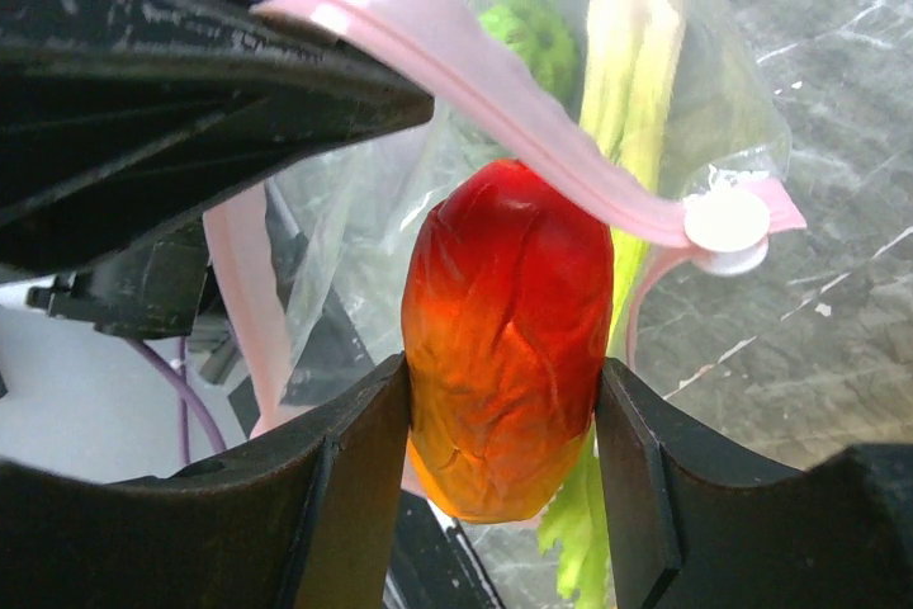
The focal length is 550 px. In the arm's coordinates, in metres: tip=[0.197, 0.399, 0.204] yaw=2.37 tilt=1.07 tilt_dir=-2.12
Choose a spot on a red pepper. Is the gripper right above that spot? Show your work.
Red pepper: at (507, 338)
Where the gripper would land: (507, 371)
Error right in the picture ≈ 0.015 m
Error up in the picture ≈ 0.006 m
Picture right, in the arm's axes = (cos(yaw), sin(yaw)) = (cos(2.37), sin(2.37)) = (-0.717, 0.697)
Picture up, in the arm's axes = (-sin(yaw), cos(yaw)) = (-0.697, -0.717)
Move = error right × picture right + error up × picture up = 0.015 × (-0.717, 0.697) + 0.006 × (-0.697, -0.717) = (-0.015, 0.006) m
New position = tip + move = (0.197, 0.399) + (-0.015, 0.006) = (0.182, 0.405) m
Length of the move = √((-0.015)² + 0.006²) = 0.016 m
Lined up (within 0.02 m)? 0.016 < 0.02, so yes
